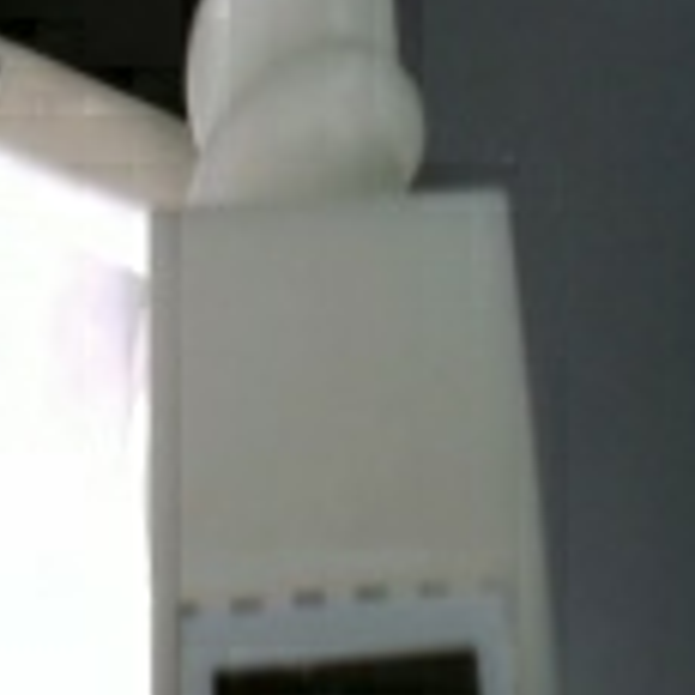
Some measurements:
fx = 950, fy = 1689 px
How far are the surface at (117, 468) and the surface at (27, 238) from each other (centimetres)?
3
How much distance separates the camera from the surface at (613, 9) (centimetres)?
18
Which one is deeper in the image, the surface at (637, 613) or the surface at (27, 238)?
surface at (637, 613)
